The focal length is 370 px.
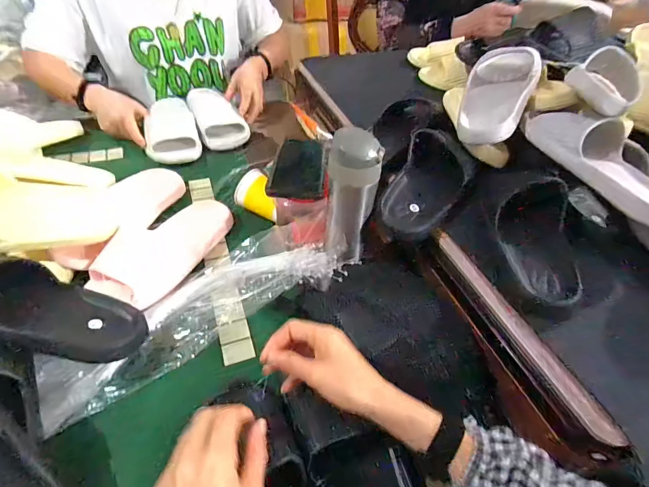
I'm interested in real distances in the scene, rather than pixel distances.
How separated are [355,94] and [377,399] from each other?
826 millimetres

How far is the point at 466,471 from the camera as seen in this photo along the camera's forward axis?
30.7cm

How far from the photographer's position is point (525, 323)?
40.1cm

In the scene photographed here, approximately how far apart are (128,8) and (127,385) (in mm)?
817

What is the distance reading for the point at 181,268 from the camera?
571 millimetres

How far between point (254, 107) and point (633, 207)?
0.737 m

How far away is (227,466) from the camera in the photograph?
0.911 feet

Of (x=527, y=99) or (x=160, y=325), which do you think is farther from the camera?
(x=527, y=99)

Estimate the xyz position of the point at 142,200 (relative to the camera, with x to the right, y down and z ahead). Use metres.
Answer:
(-0.300, -0.071, 0.637)

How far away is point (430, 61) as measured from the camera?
850mm

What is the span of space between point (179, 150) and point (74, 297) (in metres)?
0.394

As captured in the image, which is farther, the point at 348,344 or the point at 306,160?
the point at 306,160

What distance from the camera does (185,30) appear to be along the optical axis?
0.893 metres

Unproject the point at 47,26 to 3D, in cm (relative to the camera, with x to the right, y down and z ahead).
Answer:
(-59.4, -46.6, 83.9)

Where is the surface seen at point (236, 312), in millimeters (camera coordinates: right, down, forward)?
(-116, 92, 500)

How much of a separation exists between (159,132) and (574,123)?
73.8 cm

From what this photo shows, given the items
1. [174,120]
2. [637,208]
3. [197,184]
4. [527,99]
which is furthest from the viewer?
[174,120]

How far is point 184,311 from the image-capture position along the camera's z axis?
19.91 inches

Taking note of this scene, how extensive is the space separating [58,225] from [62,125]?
1.127 ft

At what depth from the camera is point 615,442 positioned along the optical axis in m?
0.322

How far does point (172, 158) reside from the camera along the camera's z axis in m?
0.772

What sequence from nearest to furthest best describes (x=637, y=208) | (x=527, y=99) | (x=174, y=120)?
1. (x=637, y=208)
2. (x=527, y=99)
3. (x=174, y=120)

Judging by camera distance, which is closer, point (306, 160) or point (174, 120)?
point (306, 160)
